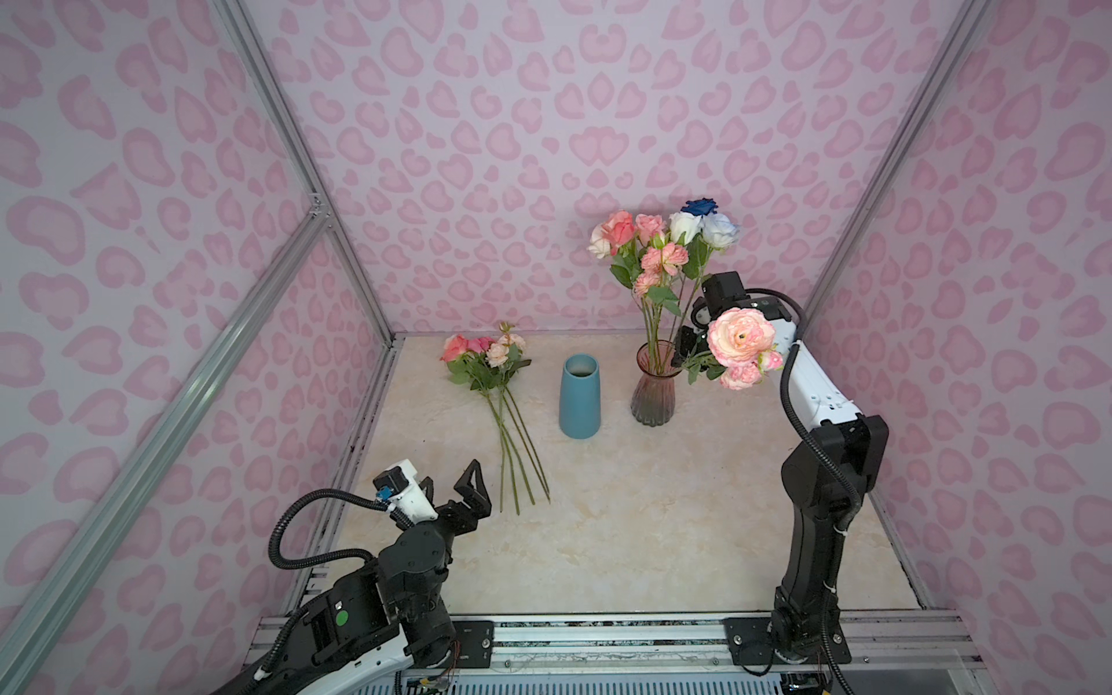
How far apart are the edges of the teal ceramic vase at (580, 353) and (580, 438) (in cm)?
23.1
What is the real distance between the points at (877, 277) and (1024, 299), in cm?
31.9
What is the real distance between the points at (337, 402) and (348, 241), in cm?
38.4
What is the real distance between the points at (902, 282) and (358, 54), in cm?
113.9
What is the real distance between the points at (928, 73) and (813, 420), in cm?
72.9
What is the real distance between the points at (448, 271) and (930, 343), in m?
1.062
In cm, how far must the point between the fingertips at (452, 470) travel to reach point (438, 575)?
20.7
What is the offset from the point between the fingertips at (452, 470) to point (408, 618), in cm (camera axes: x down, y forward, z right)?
20.9, -4.9, -5.2
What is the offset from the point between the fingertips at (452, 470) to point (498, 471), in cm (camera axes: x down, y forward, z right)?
5.9, 24.8, 3.2
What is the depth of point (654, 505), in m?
0.913
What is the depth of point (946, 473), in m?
0.809
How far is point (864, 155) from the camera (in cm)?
89.5
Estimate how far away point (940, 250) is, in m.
0.811
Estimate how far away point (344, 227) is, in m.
1.001
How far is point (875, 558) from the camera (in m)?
0.845
